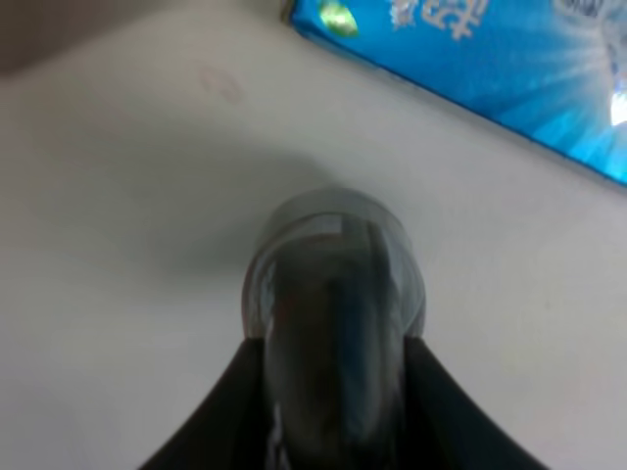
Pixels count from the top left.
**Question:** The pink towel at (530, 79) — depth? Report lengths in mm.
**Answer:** There isn't a pink towel in this view.

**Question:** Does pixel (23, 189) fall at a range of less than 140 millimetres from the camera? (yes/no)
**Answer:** no

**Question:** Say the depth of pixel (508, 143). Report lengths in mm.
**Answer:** around 198 millimetres

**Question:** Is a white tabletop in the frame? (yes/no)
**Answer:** yes

